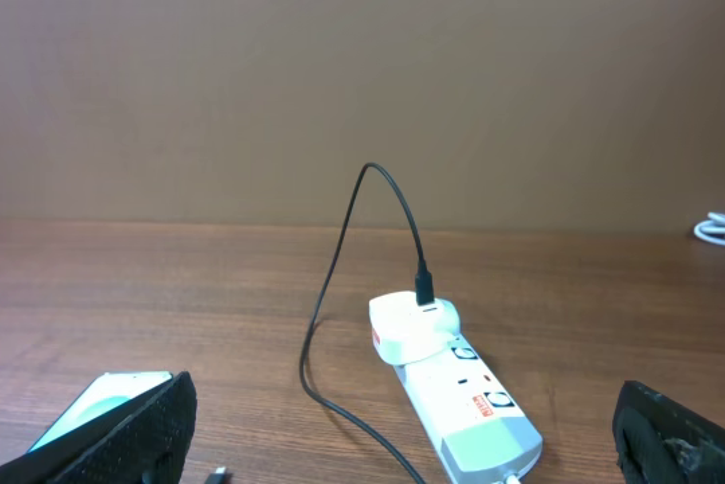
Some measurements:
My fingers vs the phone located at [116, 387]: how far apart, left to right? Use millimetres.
Left by 236 mm
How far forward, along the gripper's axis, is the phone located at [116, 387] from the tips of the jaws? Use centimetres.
~19.5 cm
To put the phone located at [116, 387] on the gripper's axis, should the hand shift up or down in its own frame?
Down
